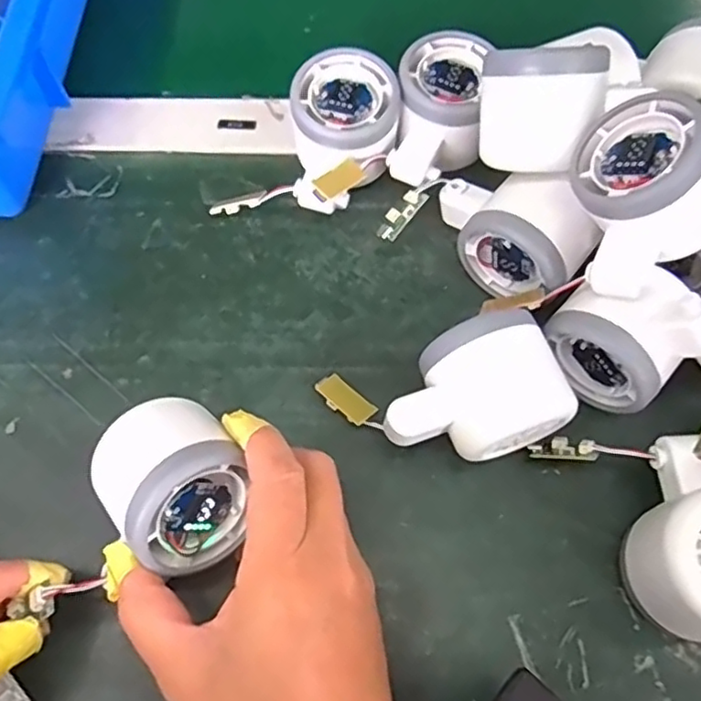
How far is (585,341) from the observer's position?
30.8cm

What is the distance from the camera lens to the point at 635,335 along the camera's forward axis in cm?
29.6

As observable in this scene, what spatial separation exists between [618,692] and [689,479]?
0.318 ft

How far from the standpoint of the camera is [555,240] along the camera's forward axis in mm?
311

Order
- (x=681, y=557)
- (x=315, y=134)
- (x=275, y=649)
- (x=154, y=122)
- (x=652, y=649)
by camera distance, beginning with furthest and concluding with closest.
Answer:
1. (x=154, y=122)
2. (x=315, y=134)
3. (x=652, y=649)
4. (x=681, y=557)
5. (x=275, y=649)

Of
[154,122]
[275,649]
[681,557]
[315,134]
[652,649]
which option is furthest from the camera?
[154,122]

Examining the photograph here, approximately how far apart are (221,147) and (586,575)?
30.9cm

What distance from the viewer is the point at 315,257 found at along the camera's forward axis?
367 mm

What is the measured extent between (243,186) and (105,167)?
0.273ft

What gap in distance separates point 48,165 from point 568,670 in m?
0.384

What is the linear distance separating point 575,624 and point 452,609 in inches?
2.16

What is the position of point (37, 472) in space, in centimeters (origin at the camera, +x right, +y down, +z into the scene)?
(-15.4, 6.0, 31.9)

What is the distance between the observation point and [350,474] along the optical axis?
0.317 metres

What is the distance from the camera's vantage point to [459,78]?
1.159ft

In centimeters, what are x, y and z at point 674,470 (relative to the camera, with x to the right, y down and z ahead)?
(14.2, 5.3, 28.7)

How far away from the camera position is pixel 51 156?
0.388 metres

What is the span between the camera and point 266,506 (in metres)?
0.239

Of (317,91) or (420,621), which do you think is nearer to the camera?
(420,621)

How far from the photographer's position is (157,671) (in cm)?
23.5

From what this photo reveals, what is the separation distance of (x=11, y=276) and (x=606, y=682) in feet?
1.176

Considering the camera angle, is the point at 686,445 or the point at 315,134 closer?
the point at 686,445

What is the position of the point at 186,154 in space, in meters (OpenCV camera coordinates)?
(-0.099, -0.119, 0.394)

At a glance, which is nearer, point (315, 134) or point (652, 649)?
point (652, 649)
